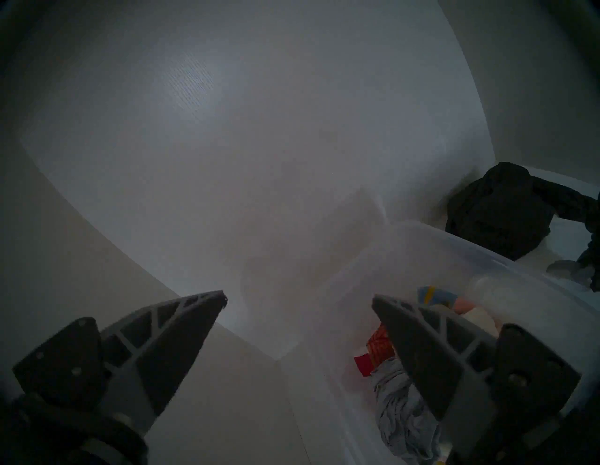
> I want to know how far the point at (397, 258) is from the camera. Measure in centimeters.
65.2
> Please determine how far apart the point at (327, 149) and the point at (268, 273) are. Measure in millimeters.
313
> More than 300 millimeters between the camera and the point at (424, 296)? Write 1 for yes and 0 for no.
1
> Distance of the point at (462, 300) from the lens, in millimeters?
394
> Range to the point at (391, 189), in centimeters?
57.3
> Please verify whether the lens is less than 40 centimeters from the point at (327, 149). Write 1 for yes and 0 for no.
0
